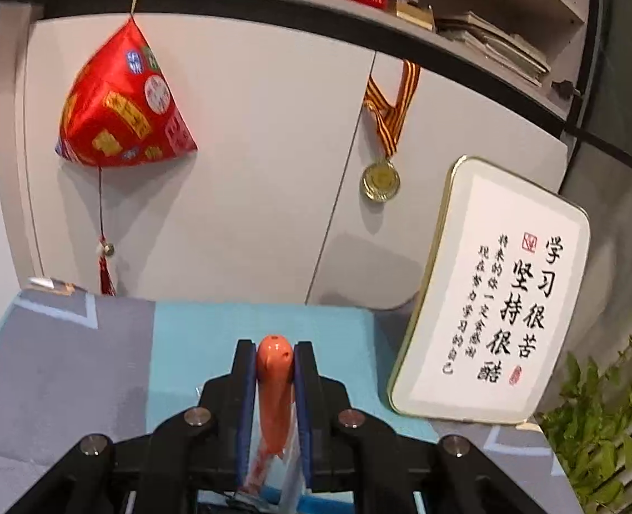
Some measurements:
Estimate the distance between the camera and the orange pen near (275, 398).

Along the camera's viewing axis, the orange pen near (275, 398) is 4.5 inches out.

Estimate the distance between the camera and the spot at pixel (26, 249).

Along the camera's viewing axis, the spot at pixel (26, 249) is 17.5 inches out.

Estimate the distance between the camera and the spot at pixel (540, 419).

Along the camera's viewing axis, the spot at pixel (540, 419) is 17.7 inches out.

